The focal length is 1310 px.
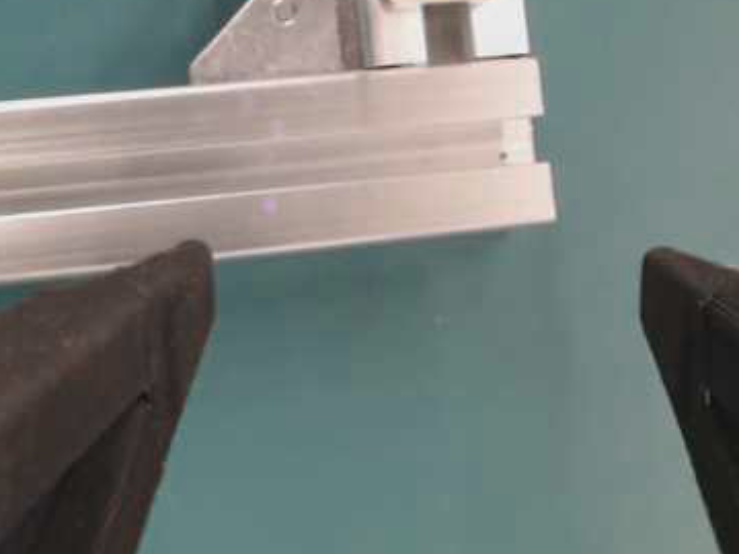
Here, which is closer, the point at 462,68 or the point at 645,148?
the point at 462,68

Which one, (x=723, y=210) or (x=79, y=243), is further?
(x=723, y=210)

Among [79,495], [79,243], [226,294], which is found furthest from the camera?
[226,294]

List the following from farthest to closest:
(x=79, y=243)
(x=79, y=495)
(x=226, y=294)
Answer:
1. (x=226, y=294)
2. (x=79, y=243)
3. (x=79, y=495)

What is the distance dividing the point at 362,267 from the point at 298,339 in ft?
0.059

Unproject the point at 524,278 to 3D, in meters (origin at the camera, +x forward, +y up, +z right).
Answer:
(0.252, 0.000, 0.030)

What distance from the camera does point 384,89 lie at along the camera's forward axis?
0.220 metres

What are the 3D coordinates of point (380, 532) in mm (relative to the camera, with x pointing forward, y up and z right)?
(248, -48, 2)

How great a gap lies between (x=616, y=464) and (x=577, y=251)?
0.042 metres

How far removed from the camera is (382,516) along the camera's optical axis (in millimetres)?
248

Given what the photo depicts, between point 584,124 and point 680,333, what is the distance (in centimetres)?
11.4

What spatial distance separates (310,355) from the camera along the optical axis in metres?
0.246

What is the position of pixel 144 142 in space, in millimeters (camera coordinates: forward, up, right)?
(213, 22, -37)

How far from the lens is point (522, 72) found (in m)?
0.223

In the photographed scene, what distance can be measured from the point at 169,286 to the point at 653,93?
14.1 cm

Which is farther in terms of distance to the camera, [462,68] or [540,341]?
[540,341]

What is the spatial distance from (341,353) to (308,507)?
29 millimetres

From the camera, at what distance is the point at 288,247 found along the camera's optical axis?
8.57 inches

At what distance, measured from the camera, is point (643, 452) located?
0.256 m

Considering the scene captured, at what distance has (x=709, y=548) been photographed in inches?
10.14

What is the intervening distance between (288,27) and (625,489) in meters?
0.110

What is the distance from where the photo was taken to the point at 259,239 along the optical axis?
217 mm

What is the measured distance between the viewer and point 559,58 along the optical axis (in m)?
0.254
